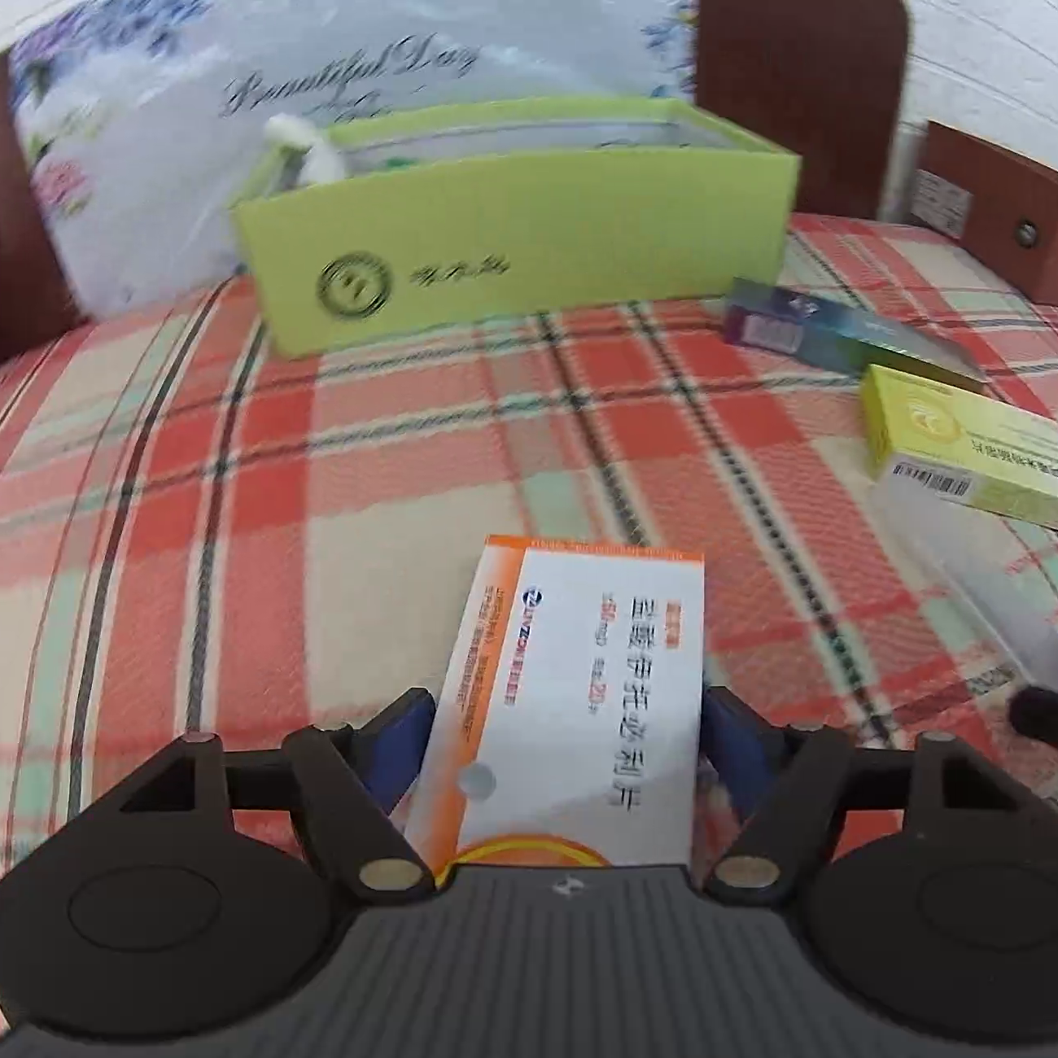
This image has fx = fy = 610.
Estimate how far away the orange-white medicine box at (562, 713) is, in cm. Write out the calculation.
Actual span: about 6.2 cm
Edge pixels: (439, 705), (699, 723)
Span in the image = sqrt((699 - 439)^2 + (723 - 705)^2) = 261 px
Distance = focal length * actual span / span in the image = 610 * 6.2 / 261 = 14.5 cm
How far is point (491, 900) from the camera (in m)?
0.057
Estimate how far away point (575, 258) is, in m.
0.275
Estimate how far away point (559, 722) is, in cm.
13.6
